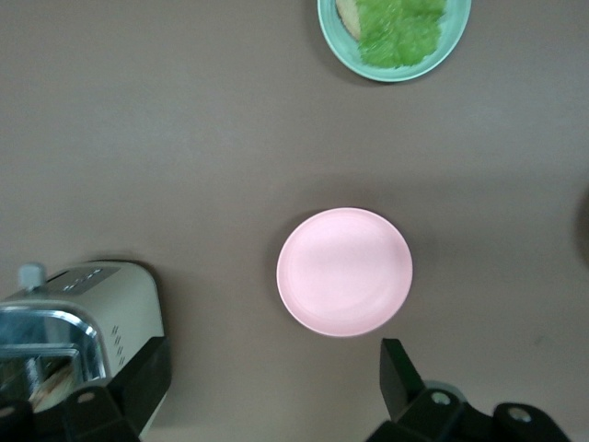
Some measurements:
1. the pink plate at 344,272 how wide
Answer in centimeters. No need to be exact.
approximately 20 centimeters
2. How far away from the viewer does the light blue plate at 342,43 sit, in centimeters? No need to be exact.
approximately 47 centimeters
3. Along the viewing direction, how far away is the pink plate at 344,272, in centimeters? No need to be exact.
approximately 54 centimeters
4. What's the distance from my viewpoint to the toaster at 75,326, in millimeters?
approximately 372 millimeters
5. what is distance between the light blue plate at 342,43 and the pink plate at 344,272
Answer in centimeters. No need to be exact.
approximately 32 centimeters
